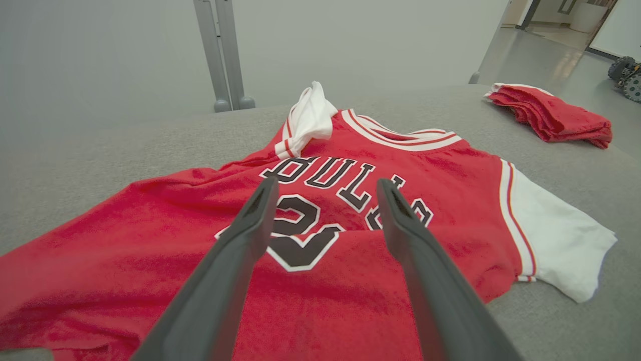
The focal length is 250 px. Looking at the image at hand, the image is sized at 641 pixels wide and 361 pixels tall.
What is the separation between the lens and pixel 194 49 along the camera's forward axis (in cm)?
56.5

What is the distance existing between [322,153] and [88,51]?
1.915ft

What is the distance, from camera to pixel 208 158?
0.28m

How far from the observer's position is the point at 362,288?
168 millimetres

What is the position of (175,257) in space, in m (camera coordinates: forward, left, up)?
(0.158, 0.096, -0.056)

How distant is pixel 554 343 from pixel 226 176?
0.28 m

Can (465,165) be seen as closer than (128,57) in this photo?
Yes

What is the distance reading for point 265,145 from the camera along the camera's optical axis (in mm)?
298

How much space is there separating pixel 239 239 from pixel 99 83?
694 millimetres

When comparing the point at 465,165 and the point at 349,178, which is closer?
the point at 349,178

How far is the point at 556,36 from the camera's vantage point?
3.13 meters

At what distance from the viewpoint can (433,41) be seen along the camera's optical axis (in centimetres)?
82.3

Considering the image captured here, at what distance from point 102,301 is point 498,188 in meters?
0.35

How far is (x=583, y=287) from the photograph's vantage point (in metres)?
0.19

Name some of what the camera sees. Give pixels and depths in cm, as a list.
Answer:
- garment (150, 260): 15.5 cm

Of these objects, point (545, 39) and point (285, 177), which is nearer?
point (285, 177)

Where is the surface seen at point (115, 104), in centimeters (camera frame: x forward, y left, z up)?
(56.8, 49.3, 16.4)

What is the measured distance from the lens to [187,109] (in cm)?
64.4
